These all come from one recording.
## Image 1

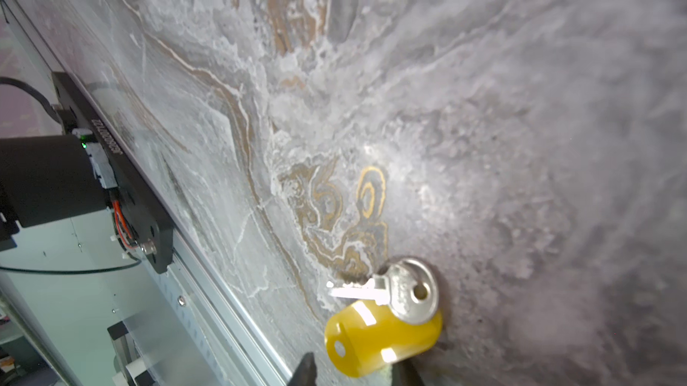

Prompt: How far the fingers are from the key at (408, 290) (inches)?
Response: 1.6 inches.

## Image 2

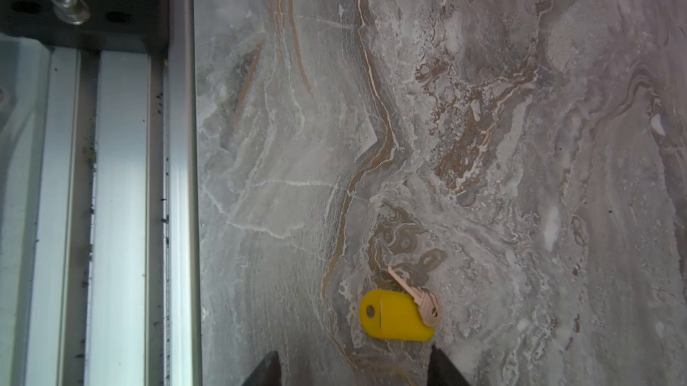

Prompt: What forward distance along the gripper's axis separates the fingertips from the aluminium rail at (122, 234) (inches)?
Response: 1.6 inches.

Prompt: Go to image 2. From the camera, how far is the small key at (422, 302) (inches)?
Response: 5.5 inches.

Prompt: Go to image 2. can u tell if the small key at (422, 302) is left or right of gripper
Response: Right.

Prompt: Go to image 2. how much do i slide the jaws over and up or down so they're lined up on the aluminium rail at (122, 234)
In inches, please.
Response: Left: 4.2 inches / up: 1.2 inches.

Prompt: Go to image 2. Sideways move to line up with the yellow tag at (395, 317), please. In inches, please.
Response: Right: 0.9 inches.

